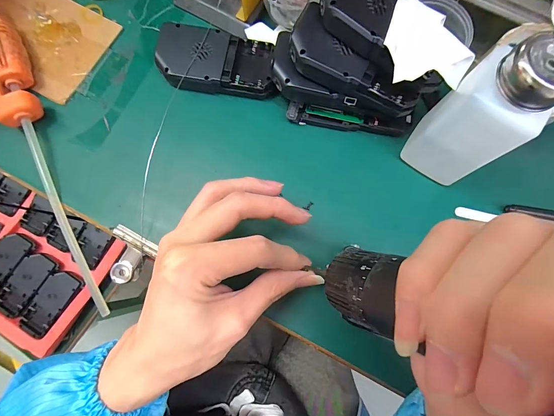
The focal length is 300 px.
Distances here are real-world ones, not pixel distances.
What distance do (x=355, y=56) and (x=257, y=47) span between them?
103 mm

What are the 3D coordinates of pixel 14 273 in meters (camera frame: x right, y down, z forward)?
(-0.463, 0.115, 0.522)

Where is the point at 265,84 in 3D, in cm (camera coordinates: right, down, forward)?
(-1.0, -11.5, 28.1)

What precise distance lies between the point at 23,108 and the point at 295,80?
0.787 ft

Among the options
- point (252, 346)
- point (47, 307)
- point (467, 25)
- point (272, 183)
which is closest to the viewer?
point (272, 183)

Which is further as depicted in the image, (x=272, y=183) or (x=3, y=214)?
(x=3, y=214)

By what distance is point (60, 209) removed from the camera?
0.266 m

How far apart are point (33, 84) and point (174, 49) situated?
141 millimetres

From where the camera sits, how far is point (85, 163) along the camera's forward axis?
10.93 inches

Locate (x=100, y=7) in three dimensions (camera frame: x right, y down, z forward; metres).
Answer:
(-0.184, -0.208, 0.312)

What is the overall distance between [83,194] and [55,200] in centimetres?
2.3

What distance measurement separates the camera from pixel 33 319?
510mm

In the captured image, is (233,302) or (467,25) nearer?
(233,302)

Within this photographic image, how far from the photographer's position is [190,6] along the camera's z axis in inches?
12.33

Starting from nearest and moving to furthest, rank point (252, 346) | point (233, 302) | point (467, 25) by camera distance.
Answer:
point (233, 302), point (467, 25), point (252, 346)

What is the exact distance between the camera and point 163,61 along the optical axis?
11.03 inches

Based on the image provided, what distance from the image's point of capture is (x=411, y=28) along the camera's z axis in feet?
0.731

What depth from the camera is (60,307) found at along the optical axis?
1.682 ft

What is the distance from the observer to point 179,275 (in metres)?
0.159

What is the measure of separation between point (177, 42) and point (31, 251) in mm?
487

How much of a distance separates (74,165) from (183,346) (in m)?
0.208

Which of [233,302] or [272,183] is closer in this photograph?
[233,302]

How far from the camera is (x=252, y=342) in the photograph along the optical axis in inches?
15.10
